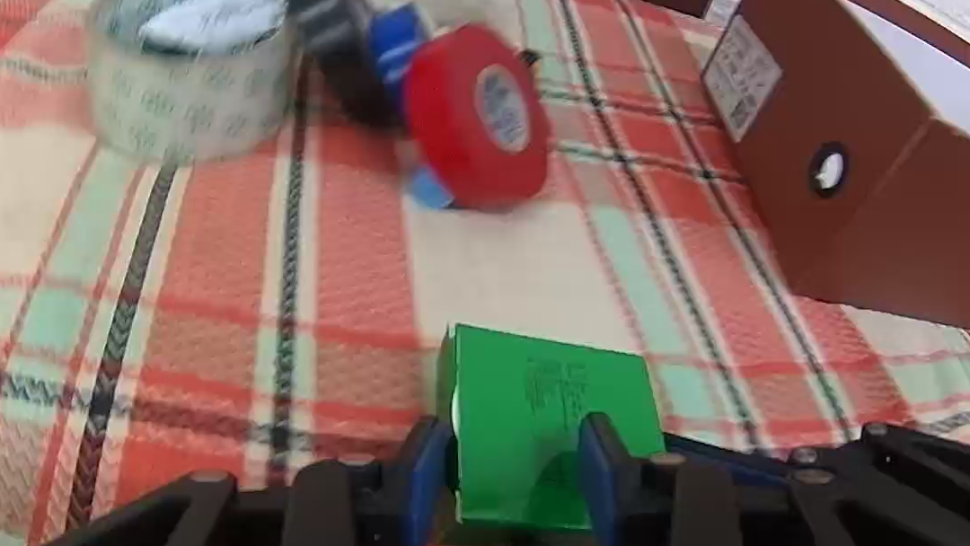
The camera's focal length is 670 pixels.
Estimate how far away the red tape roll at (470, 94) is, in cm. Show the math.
Actual size ≈ 6.8 cm
Edge pixels: (448, 33), (505, 205)
Apparent size = √((505 − 448)² + (205 − 33)²) = 181 px
Distance = focal length × actual size ÷ apparent size = 670 × 6.8 ÷ 181 = 25.2 cm
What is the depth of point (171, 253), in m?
0.20
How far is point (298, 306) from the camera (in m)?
0.20
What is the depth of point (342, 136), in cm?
26.4
